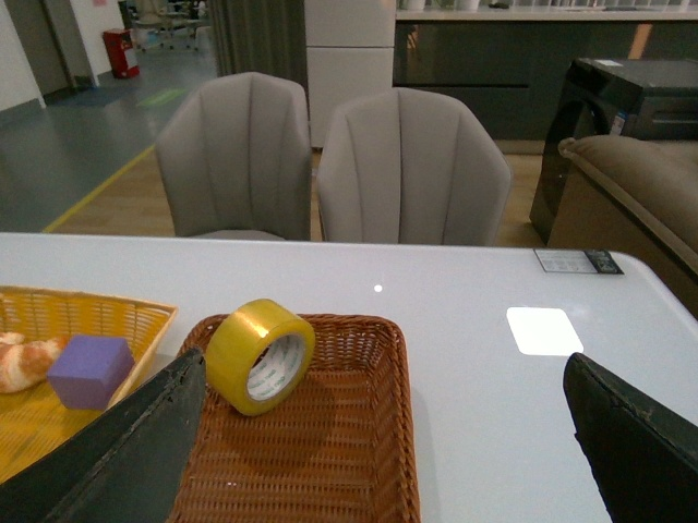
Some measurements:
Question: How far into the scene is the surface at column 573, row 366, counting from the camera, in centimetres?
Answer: 9.6 cm

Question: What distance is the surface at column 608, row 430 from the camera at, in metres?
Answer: 0.084 m

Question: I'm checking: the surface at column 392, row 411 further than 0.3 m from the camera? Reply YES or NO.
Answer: YES

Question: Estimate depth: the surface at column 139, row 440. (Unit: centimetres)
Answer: 7.3 cm

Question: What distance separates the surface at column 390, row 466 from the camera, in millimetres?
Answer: 392 mm

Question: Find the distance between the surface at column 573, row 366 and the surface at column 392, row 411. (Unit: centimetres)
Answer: 36.1 cm

